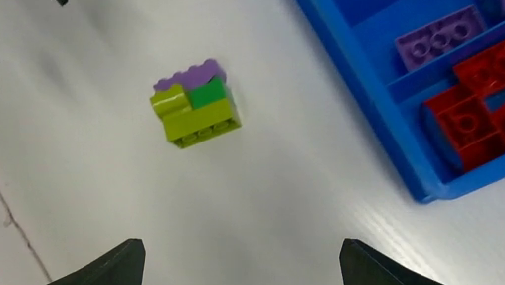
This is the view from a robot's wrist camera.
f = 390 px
1. Putting the green lego seen at (187, 129) into the spot the purple lego seen at (434, 39) currently occupies means moving it which way in the image, left or right?
right
2. Would the purple lego seen at (434, 39) be on the left or right hand side of a person facing the camera head-on?
left
